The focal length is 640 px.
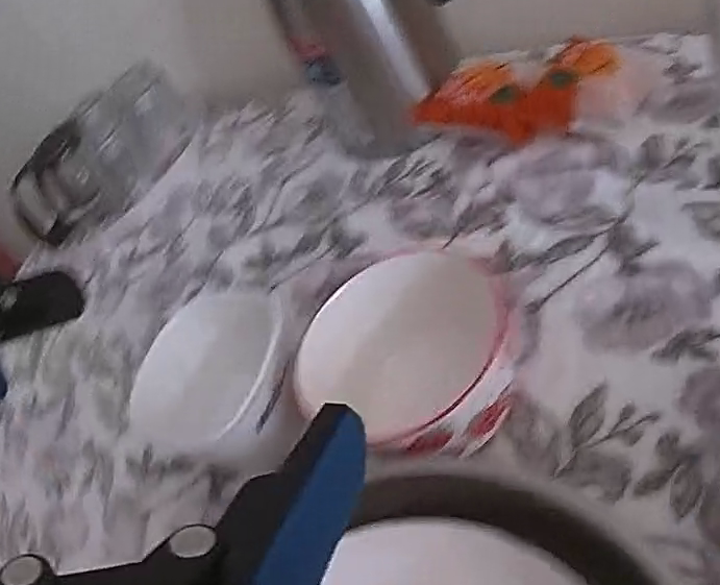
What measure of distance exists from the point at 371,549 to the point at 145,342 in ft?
1.117

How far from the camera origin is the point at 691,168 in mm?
356

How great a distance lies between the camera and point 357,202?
50.5 centimetres

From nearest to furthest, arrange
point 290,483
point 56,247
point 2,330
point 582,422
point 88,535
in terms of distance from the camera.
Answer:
point 290,483
point 2,330
point 582,422
point 88,535
point 56,247

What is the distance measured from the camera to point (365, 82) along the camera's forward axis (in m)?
0.480

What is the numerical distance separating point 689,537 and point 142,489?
1.158ft

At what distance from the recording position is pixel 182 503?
40.0 cm

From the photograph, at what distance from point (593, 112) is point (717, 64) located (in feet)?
0.354

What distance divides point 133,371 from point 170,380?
0.121m

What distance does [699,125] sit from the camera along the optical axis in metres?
0.377

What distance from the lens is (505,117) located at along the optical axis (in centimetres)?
44.0

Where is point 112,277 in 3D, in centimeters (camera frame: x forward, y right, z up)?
(64.2, -26.5, 1.1)

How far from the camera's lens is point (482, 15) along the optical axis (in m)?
0.554

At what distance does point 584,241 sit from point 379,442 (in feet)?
0.593

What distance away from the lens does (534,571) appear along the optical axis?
0.211 meters

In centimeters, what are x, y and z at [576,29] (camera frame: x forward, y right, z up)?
(52.3, 18.8, 24.0)

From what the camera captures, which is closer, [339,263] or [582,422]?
[582,422]

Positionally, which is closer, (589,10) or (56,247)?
(589,10)

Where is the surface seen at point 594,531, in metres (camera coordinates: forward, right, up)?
(0.207, 0.079, -0.087)

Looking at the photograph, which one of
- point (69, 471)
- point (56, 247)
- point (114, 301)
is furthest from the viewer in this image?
point (56, 247)

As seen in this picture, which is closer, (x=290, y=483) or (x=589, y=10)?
(x=290, y=483)

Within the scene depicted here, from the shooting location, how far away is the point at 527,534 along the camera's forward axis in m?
0.221

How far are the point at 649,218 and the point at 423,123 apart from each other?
0.678ft
